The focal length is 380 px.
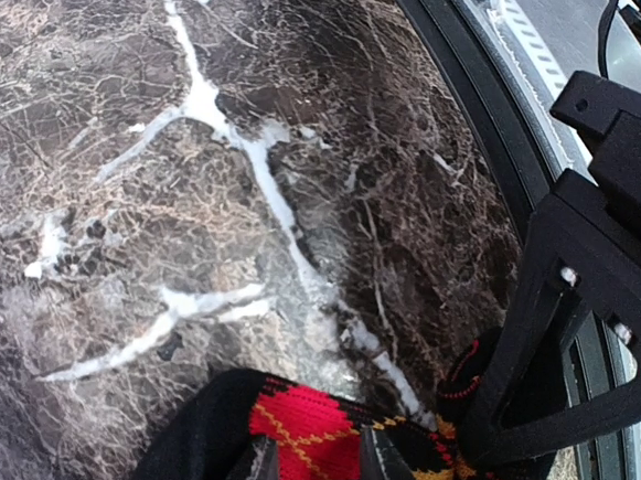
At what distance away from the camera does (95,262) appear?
0.094 m

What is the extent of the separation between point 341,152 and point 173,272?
0.227ft

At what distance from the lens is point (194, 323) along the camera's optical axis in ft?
0.326

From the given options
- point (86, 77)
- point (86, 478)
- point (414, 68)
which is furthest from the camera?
point (414, 68)

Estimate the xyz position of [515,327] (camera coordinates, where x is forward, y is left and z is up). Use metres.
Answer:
(0.094, -0.054, -0.024)

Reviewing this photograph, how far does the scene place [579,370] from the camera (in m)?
0.145

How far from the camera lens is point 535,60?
199 millimetres

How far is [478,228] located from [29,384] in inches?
6.44

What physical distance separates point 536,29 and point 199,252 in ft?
0.903

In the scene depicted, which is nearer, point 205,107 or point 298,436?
point 298,436

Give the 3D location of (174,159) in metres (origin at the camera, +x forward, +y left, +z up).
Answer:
(0.110, 0.045, 0.025)

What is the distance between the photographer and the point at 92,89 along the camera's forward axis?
107 mm

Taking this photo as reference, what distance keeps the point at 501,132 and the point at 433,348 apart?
0.111 m

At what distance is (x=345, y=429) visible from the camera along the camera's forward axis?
9.4cm

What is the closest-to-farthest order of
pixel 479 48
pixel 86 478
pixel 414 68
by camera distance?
pixel 86 478 < pixel 414 68 < pixel 479 48

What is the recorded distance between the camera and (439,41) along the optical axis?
172 millimetres

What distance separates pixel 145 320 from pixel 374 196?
84 mm

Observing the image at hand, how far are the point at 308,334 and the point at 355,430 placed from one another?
0.031 metres

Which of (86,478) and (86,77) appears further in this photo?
(86,77)

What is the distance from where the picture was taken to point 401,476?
0.216ft

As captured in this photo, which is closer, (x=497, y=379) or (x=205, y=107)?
(x=497, y=379)

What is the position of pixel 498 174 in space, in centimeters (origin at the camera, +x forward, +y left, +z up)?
(15.6, -8.0, 2.9)

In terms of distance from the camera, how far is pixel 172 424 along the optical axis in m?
0.088
